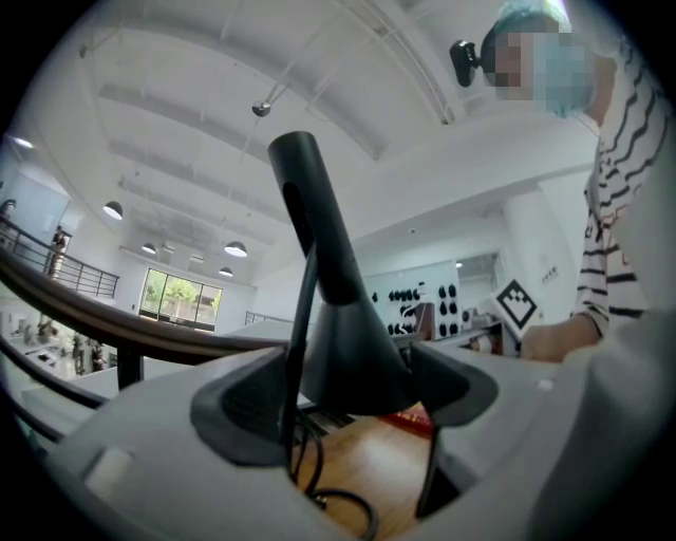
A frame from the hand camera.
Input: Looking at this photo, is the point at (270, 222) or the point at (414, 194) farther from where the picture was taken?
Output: the point at (270, 222)
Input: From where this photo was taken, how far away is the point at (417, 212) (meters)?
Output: 1.64m
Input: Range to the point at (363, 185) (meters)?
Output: 2.53m
